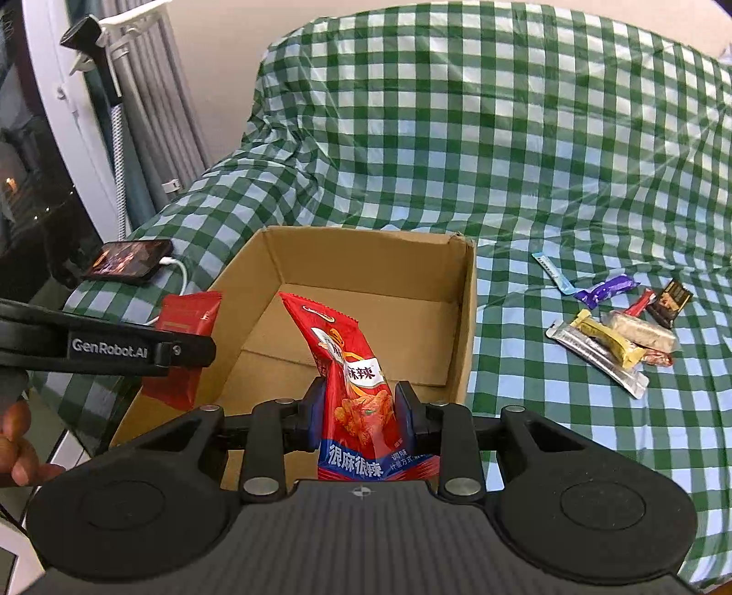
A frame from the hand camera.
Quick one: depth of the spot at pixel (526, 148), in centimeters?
50.9 cm
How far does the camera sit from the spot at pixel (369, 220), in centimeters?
64.3 cm
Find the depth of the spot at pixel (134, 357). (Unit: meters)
0.119 m
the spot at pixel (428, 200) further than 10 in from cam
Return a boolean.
True
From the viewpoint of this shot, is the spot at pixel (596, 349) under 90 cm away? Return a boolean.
True
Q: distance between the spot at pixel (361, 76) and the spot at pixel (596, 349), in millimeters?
598 mm
